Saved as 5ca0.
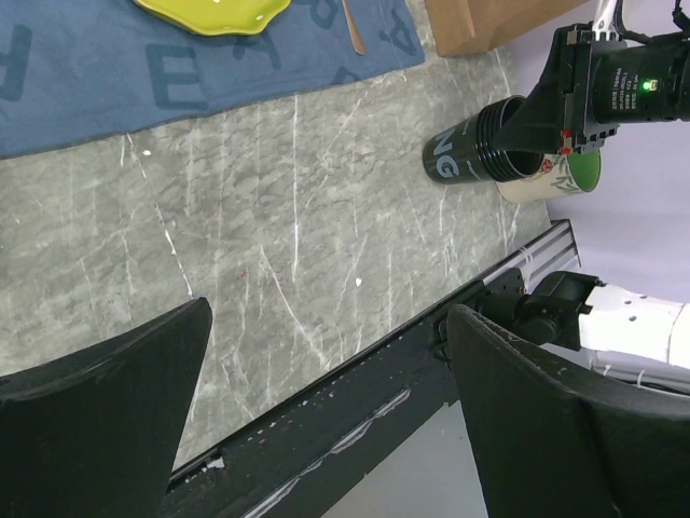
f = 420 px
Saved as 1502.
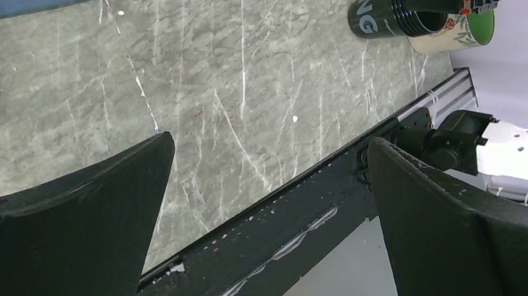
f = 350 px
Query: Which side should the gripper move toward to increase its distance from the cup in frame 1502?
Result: Left
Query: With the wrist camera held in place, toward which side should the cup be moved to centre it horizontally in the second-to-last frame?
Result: Left
